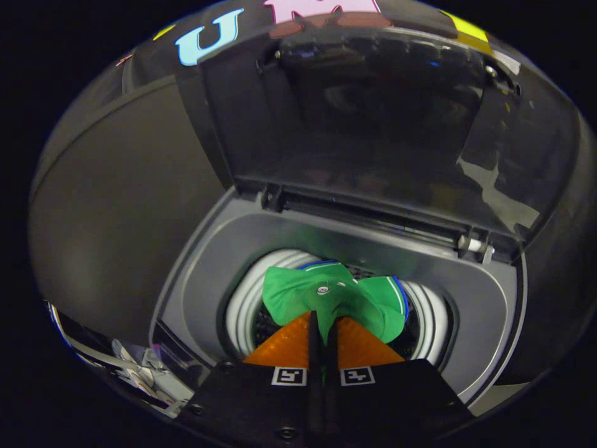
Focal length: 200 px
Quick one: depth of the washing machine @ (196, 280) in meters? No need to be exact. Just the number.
0.21
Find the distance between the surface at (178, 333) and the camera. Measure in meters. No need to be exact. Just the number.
0.16
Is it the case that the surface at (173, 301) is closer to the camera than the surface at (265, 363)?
no
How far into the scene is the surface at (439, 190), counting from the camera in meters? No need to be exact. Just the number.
0.16
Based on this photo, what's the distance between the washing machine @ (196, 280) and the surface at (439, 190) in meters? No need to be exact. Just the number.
0.30
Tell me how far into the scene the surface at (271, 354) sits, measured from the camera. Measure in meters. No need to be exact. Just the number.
0.09
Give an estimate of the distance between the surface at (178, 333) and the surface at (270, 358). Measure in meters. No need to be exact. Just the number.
0.16
